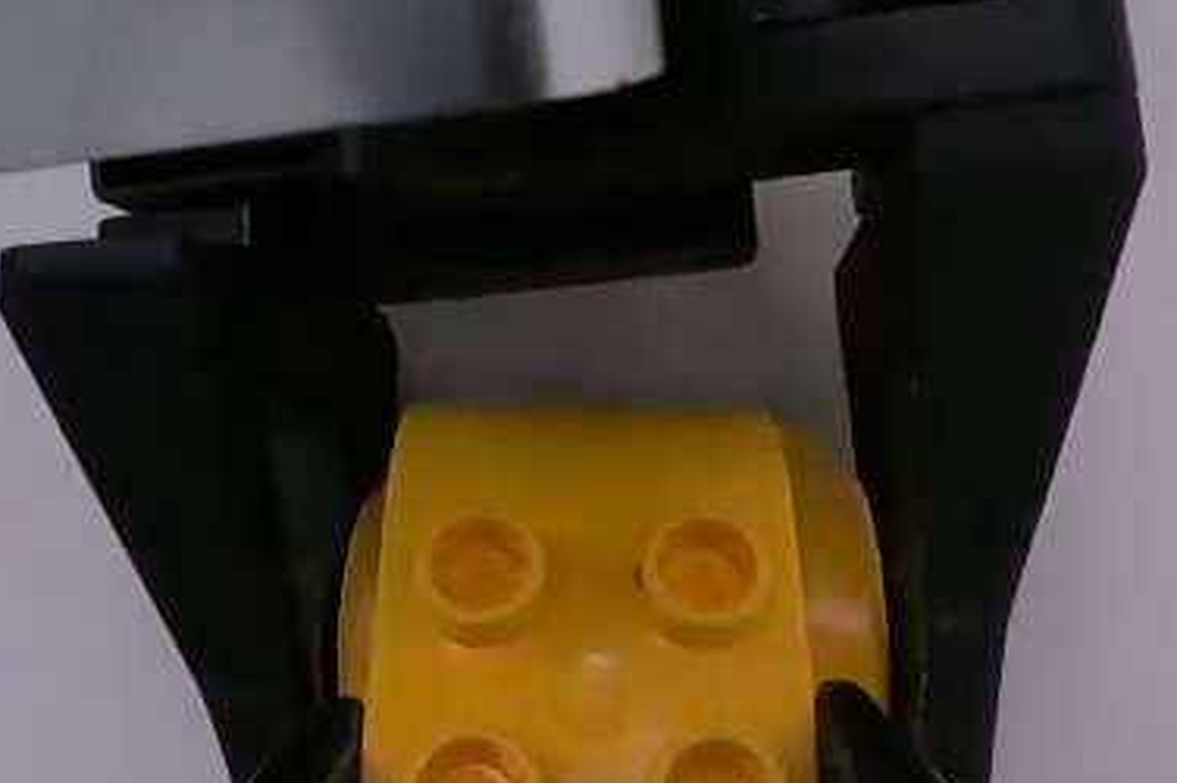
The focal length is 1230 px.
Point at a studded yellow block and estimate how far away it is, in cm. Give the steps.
Pixel: (593, 627)
Edges: (367, 729), (809, 729)
Size in pixels = 809 - 367 = 442 px
True size ≈ 3.1 cm
Distance = focal length · true size / size in pixels = 1230 · 3.1 / 442 = 8.6 cm
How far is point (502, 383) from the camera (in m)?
0.175
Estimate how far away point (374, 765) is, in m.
0.084
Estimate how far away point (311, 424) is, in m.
0.114
